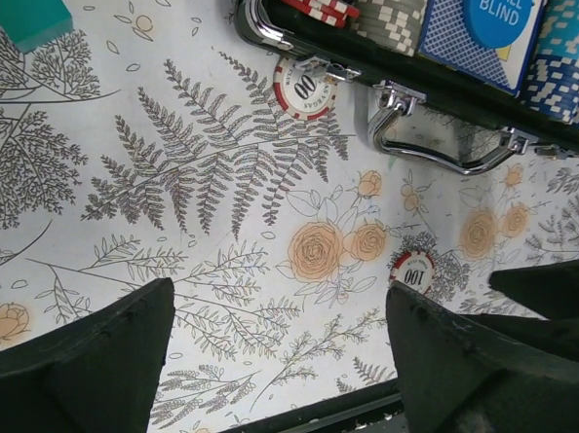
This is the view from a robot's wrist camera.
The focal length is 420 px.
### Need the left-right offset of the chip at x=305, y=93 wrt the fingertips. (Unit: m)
0.015 m to the right

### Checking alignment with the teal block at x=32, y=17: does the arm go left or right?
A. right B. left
B

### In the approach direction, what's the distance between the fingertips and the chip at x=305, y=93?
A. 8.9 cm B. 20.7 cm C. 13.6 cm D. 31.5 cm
C

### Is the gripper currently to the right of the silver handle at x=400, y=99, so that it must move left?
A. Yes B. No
B

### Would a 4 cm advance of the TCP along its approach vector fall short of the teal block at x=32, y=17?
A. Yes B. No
A

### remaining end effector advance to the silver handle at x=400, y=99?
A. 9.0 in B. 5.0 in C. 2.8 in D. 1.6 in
B

